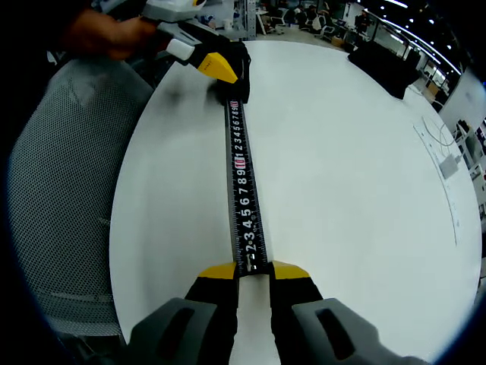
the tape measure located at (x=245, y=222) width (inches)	0.9
